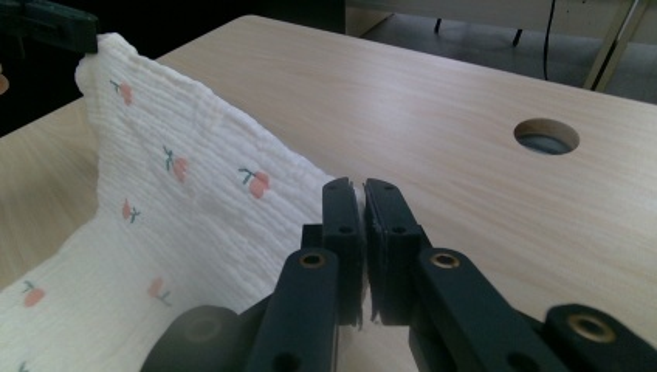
(1) How far is the spot at (456, 62) from where the picture was taken?
Options: 39 cm | 66 cm
Solution: 39 cm
(2) Depth reading at the spot at (414, 33)?
Options: 923 cm | 182 cm | 313 cm | 537 cm
Solution: 182 cm
(3) Estimate the real-world distance between the spot at (414, 33) and the spot at (90, 313).
Options: 194 cm | 709 cm | 299 cm | 460 cm
Solution: 194 cm
(4) How far apart are the spot at (389, 199) and the spot at (580, 309) in real space, point to point?
Options: 2 cm | 5 cm | 3 cm
Solution: 5 cm
(5) Is the spot at (360, 199) more than 20 cm from where the picture was taken?
Options: No | Yes
Solution: No
(6) hey which is further back, the spot at (580, 309) or the spot at (230, 36)
Options: the spot at (580, 309) | the spot at (230, 36)
Solution: the spot at (230, 36)
(7) Is it the spot at (90, 313) or the spot at (389, 199) that's closer to the camera?
Options: the spot at (389, 199) | the spot at (90, 313)
Solution: the spot at (389, 199)
